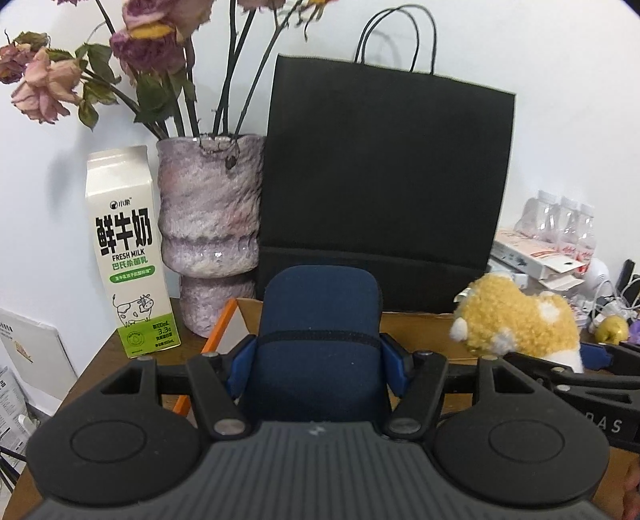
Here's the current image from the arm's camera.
Prompt: Next, the distance between the milk carton at [126, 252] and the dark blue soft case at [318, 332]. Report lengths in inches.
Response: 9.2 in.

Prompt: Work out whether the dark blue soft case at [318, 332] or the tall black paper bag at [384, 168] is the more distant one.
Response: The tall black paper bag.

Prompt: Can you tell if point [405, 273] is closer to the camera than the milk carton at [126, 252]? Write 1 for yes and 0 for no.
Response: 0

Prompt: What distance separates point [96, 79] from the camera? Report lengths in inches.
Response: 7.2 in.

Prompt: How far into the scene is point [479, 39], counting from the camera? Report lengths in inches.
Response: 11.4 in.

Prompt: Along the viewing direction, how far away is point [455, 199]? Report lengths in inches.
Response: 10.9 in.

